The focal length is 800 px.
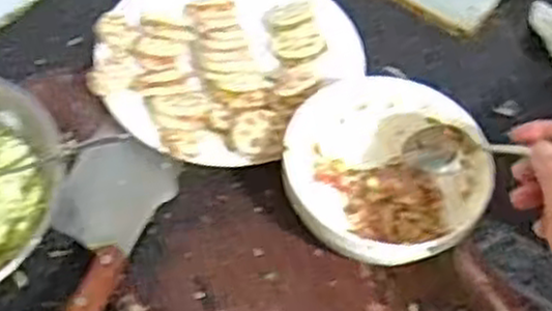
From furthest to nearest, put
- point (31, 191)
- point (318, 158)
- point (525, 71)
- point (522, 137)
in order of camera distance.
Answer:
point (525, 71) → point (318, 158) → point (31, 191) → point (522, 137)

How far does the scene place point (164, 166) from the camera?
2.172 feet

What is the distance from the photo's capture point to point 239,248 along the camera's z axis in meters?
0.633

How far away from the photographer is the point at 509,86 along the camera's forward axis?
0.797m

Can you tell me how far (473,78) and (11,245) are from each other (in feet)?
1.544

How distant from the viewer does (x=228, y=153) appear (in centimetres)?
65.1

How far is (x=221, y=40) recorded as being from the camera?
0.718 m

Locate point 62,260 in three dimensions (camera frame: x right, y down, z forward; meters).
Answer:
(-0.174, 0.086, 0.645)

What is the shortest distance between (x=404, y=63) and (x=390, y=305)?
0.950 feet

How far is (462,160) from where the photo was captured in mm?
620

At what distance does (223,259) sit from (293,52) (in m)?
0.209

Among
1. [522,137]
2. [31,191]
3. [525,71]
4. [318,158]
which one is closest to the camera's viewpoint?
[522,137]

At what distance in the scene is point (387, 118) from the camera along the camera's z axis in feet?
2.193

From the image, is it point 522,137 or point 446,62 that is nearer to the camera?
point 522,137

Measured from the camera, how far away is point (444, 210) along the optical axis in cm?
64.6

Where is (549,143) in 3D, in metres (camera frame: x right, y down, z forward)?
(0.167, -0.007, 0.500)

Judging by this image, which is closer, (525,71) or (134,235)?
(134,235)

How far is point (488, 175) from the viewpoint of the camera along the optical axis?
0.610 meters

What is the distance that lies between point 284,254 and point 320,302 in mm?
47

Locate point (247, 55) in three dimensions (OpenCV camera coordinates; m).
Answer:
(-0.026, -0.090, 0.715)

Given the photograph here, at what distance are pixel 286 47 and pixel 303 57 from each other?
0.021 m

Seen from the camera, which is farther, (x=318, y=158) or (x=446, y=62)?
(x=446, y=62)

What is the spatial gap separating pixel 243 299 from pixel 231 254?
38 millimetres
